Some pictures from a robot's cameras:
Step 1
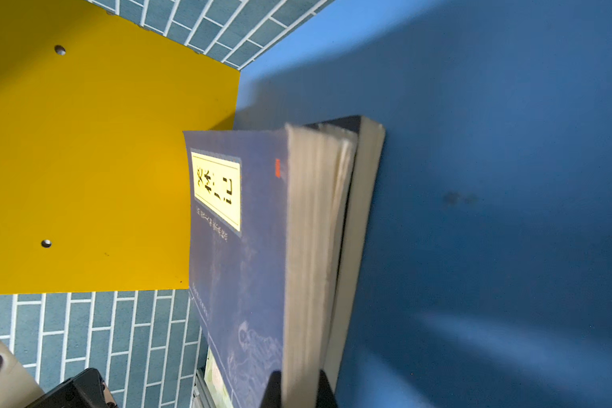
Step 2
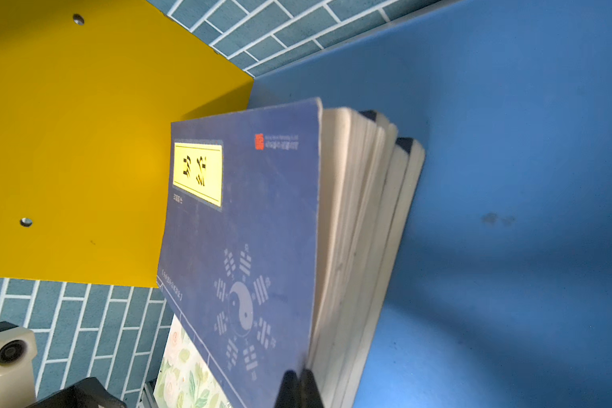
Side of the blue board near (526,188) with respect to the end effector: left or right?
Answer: Right.
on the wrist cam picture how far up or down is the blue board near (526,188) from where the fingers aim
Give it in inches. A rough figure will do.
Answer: Up: 2 inches.
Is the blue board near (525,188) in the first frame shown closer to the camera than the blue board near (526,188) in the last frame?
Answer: Yes.
